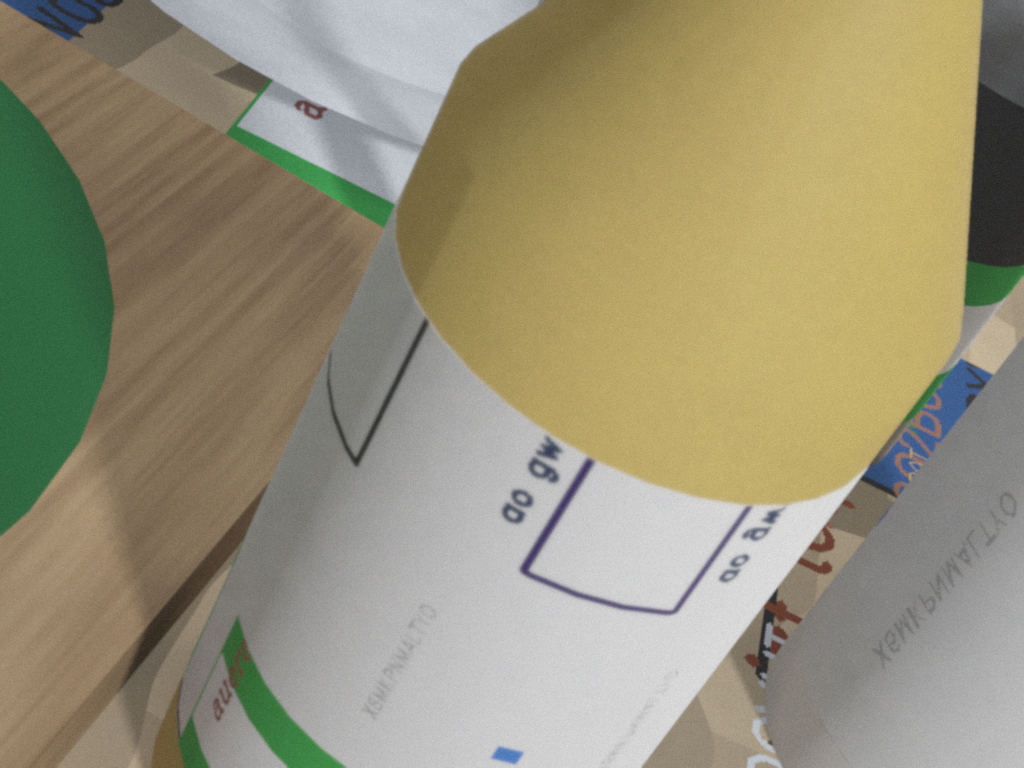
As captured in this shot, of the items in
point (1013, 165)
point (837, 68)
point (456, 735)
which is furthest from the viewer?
point (1013, 165)

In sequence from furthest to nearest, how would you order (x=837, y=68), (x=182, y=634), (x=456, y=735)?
(x=182, y=634) → (x=456, y=735) → (x=837, y=68)

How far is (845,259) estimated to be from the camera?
171mm

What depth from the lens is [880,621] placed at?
29.3cm

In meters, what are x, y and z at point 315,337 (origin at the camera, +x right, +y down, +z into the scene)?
(-0.038, -0.009, 0.324)

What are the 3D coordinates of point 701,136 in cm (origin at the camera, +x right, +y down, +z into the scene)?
(1.9, -2.5, 16.7)

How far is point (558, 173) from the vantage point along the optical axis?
172 millimetres

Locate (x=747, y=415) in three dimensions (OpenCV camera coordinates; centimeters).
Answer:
(2.4, 0.3, 17.4)

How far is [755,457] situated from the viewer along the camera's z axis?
0.179 m

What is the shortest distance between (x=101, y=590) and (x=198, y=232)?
0.097 m

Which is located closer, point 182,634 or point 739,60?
point 739,60

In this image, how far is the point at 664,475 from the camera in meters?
0.180

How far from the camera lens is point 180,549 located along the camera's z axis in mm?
271

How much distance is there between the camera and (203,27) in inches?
15.33

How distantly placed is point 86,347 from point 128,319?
34mm

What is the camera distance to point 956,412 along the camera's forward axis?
17.03 inches

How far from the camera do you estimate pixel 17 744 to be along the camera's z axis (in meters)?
0.233

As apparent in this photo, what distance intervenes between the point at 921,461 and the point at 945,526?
0.130 m

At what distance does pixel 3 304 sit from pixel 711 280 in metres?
0.151

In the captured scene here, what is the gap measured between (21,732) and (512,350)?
103mm

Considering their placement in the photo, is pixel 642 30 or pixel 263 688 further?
pixel 263 688

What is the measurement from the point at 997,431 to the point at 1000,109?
8.4 centimetres

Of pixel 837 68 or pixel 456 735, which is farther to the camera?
pixel 456 735
